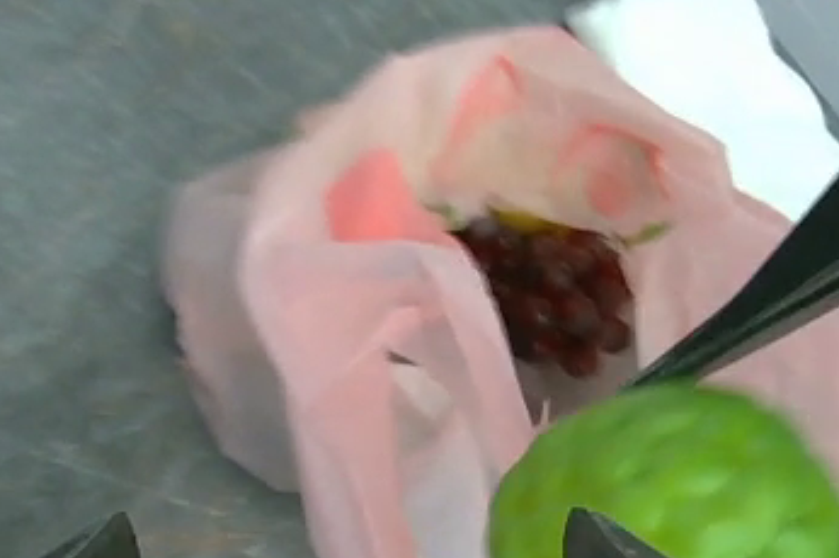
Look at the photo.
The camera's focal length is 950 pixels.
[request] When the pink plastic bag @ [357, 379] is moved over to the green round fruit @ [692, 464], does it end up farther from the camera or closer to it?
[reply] closer
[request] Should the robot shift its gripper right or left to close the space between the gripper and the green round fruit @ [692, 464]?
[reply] right
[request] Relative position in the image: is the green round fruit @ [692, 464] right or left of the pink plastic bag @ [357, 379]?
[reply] right
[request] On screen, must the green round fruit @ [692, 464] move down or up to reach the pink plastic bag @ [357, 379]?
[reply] up
